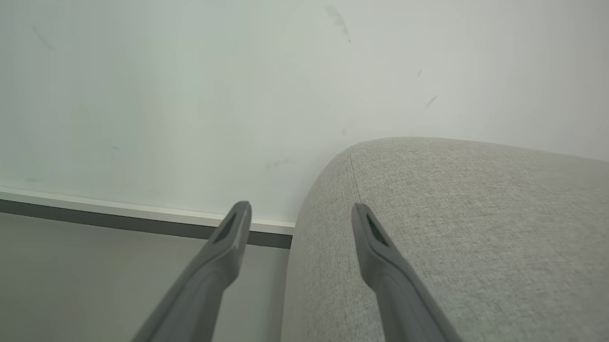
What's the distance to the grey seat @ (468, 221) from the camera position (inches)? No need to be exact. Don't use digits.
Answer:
six inches
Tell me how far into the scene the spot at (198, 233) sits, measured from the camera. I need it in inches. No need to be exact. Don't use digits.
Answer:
twenty-one inches
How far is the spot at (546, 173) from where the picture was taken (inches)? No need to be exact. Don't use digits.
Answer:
seven inches
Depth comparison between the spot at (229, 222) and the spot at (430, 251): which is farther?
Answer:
the spot at (430, 251)
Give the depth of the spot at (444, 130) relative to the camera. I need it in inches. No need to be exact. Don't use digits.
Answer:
sixteen inches
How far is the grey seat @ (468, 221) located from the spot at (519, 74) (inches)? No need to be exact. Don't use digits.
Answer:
fourteen inches
